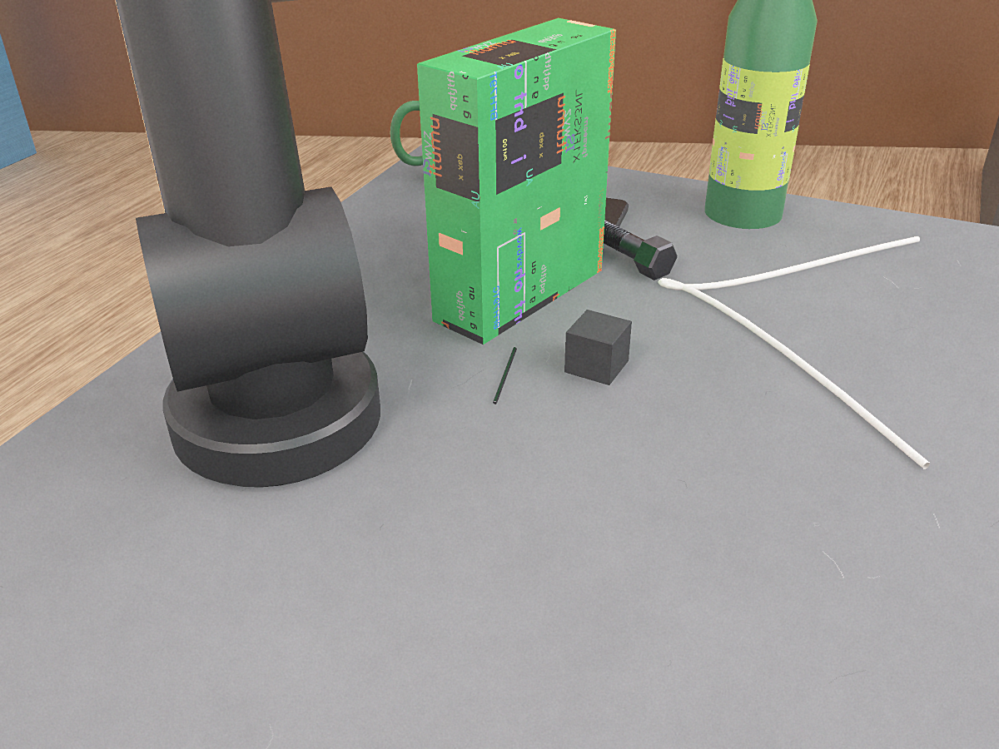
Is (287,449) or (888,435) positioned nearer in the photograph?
(287,449)

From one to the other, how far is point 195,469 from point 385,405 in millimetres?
138

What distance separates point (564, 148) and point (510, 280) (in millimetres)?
110

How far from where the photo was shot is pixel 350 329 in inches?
22.44

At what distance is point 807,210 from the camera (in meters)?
0.93

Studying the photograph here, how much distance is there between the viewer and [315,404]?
60.8 cm

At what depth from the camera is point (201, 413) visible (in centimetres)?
60.1

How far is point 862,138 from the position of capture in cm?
332.2

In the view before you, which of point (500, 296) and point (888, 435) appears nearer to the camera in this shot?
point (888, 435)

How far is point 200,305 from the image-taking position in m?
0.53

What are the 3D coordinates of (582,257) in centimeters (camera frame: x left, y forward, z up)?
(-7.1, 79.4, 10.0)

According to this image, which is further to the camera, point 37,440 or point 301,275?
point 37,440

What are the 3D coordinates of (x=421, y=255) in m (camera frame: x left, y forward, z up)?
(0.072, 0.855, 0.109)

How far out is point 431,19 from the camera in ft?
10.52

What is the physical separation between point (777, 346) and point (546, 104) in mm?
255

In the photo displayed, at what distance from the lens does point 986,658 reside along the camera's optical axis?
1.571 ft

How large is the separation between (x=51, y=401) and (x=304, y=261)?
5.913ft

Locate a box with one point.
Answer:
(515, 171)
